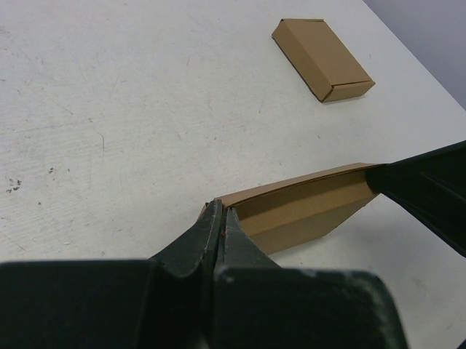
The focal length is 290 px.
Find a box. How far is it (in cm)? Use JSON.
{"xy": [332, 73], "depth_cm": 35.5}
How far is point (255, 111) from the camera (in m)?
0.322
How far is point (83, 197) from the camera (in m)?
0.220
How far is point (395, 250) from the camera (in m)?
0.288
